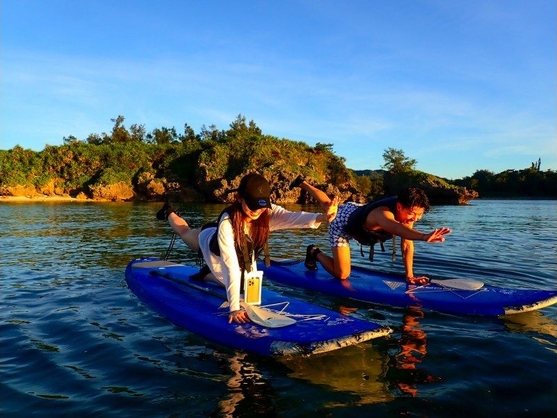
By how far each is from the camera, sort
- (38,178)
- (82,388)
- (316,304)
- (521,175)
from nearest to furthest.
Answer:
(82,388)
(316,304)
(38,178)
(521,175)

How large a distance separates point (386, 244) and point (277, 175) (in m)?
29.2

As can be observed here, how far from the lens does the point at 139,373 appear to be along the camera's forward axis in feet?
14.0

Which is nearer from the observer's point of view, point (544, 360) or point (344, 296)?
point (544, 360)

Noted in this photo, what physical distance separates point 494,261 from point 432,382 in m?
7.43

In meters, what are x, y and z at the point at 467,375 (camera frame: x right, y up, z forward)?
(1.80, -1.59, 4.17)

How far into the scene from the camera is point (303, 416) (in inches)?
136

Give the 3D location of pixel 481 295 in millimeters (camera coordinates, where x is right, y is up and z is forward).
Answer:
(2896, -1233, 6256)

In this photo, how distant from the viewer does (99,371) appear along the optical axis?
4.33 meters

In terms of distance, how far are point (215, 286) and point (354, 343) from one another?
2696mm

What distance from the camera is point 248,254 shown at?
5.11 metres

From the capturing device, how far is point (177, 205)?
3818 centimetres

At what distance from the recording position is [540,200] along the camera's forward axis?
62560 mm

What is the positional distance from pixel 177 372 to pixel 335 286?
3.53 metres

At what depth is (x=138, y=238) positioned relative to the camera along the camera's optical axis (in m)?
14.6

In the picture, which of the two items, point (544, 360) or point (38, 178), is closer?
point (544, 360)

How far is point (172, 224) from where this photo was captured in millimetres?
6893

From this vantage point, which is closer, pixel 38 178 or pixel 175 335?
pixel 175 335

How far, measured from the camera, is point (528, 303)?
5.83 metres

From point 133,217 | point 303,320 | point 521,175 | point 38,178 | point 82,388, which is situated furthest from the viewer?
point 521,175

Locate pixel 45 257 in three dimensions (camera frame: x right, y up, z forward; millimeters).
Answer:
(-5644, -1178, 10613)

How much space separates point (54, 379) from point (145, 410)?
3.89ft

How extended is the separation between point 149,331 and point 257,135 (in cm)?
5211
